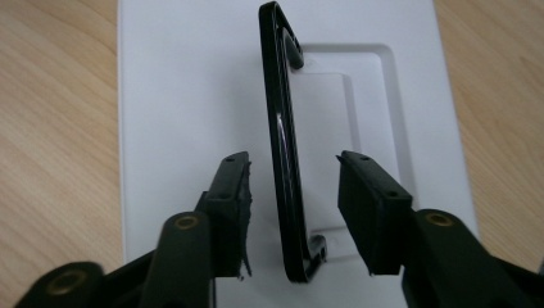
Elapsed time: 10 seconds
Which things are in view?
Black gripper jaws, a glossy black handle, a white panel, a wood-grain surface
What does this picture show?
A black gripper is positioned around a glossy black handle-shaped object on a white panel, which rests on a wood-grain surface.
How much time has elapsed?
10 seconds
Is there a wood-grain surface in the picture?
Yes, there is a wood-grain surface.
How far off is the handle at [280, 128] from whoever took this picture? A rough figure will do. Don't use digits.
Eight centimetres.
